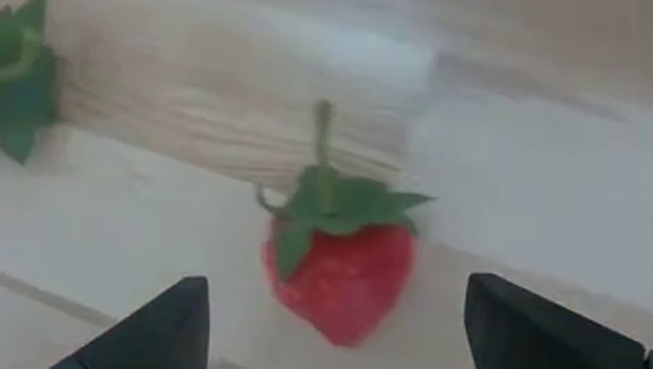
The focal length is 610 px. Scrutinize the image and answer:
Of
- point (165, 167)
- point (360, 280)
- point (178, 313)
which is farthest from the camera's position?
point (165, 167)

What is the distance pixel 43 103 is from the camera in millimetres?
153

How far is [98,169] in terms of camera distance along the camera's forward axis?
15.8 centimetres

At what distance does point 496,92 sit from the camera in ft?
0.486

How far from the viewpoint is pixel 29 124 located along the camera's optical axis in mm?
150

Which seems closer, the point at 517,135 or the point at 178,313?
the point at 178,313

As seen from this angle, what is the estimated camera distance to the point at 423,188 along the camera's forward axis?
0.488ft

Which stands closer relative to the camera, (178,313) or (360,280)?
(178,313)

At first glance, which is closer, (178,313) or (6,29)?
(178,313)

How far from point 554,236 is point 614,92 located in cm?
3.6

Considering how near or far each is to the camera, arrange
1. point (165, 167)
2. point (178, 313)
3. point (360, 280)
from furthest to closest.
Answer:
point (165, 167) > point (360, 280) > point (178, 313)

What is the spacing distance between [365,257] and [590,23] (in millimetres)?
76

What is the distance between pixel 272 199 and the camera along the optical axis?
0.501 feet

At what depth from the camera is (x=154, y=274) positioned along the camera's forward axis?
155 millimetres

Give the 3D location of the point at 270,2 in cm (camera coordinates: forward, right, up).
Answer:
(15.5, -1.5, 4.6)

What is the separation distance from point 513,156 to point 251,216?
0.065 metres

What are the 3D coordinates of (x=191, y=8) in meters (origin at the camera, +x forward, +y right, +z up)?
(0.158, -0.035, 0.046)

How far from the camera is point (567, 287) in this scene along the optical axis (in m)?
0.144

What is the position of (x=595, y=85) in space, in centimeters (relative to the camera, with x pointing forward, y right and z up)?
(14.6, 6.2, 2.3)

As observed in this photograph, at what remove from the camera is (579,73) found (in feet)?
0.480

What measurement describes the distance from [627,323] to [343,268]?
0.066 metres

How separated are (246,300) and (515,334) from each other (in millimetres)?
80

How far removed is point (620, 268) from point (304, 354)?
0.076m
